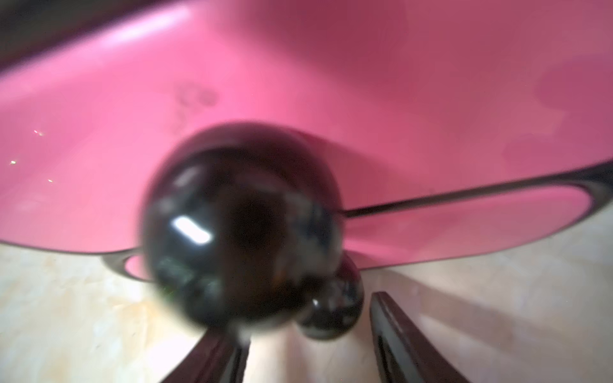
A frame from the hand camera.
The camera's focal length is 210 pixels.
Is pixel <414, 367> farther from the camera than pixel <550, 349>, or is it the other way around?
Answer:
pixel <550, 349>
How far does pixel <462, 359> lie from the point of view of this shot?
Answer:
around 3 inches
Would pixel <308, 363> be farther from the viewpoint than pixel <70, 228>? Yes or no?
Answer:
yes
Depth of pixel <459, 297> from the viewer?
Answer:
around 4 inches
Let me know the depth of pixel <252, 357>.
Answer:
around 4 inches
